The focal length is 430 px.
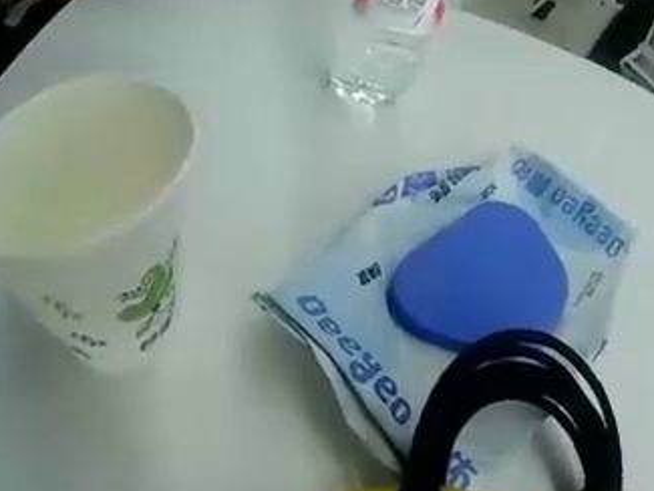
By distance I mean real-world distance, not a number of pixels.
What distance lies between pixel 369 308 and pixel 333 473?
6.6 centimetres

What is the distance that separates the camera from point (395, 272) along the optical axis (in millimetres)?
183

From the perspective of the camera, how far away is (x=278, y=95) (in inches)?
10.71

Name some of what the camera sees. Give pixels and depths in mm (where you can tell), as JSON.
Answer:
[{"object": "black cable coil", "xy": [508, 437]}, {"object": "blue-and-white packet", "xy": [343, 300], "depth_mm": 164}, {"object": "paper cup", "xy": [91, 218], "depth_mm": 132}]

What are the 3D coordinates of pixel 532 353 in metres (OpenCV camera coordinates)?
(0.075, 0.039, 0.140)

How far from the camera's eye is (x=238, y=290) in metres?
0.172

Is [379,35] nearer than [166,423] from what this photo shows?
No

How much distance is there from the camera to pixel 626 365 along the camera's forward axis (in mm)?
185

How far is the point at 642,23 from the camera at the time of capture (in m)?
2.293

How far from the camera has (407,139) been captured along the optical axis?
26.7 centimetres

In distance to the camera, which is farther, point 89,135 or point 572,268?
point 572,268

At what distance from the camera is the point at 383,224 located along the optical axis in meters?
0.197

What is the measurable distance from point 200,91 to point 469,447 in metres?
0.255

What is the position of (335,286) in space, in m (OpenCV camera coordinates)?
(0.003, 0.016, 0.166)

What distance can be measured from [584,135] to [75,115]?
0.419 metres

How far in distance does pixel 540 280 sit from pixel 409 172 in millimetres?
99

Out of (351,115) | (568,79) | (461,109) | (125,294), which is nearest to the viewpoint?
(125,294)

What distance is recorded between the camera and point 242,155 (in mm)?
225
